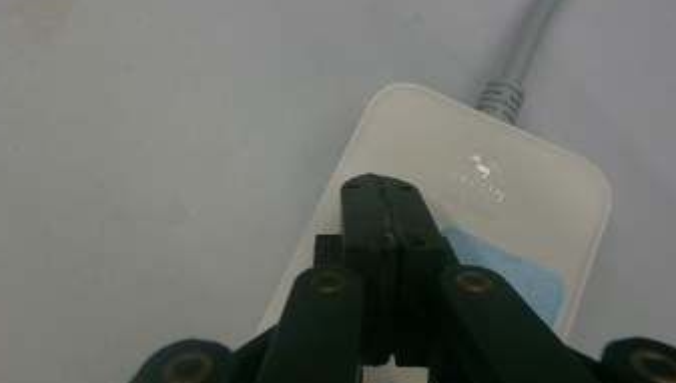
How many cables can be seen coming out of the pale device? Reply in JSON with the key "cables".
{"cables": 1}
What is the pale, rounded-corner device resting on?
It is resting on a plain, light grey surface.
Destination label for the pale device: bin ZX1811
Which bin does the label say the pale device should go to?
The pale device should go to bin ZX1811.
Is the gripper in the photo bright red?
No, the gripper is black.
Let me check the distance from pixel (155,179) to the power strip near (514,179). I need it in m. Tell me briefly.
My estimate is 0.108 meters.
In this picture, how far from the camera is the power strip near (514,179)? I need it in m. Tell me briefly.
The power strip near (514,179) sits about 0.112 meters away.
